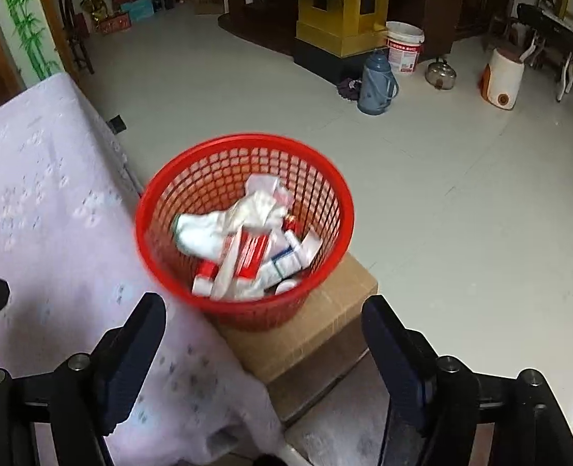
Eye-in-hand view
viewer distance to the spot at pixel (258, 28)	240 cm
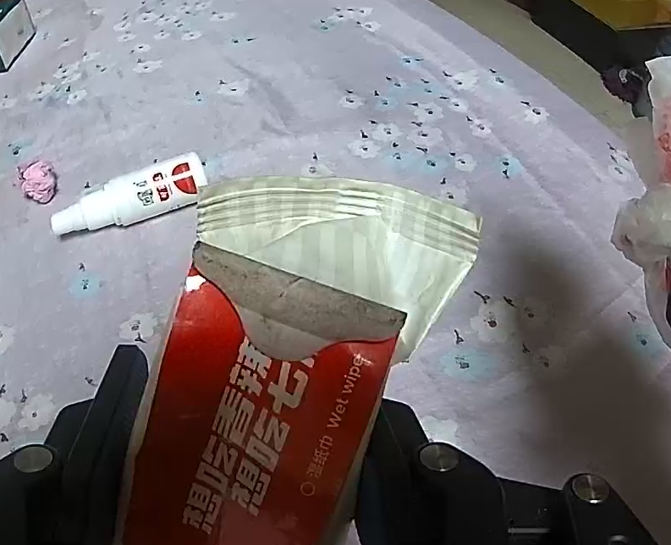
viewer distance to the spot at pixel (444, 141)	35 cm
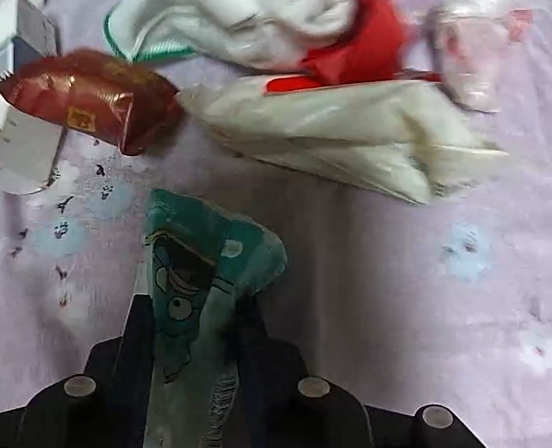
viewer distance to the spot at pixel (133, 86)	14 cm
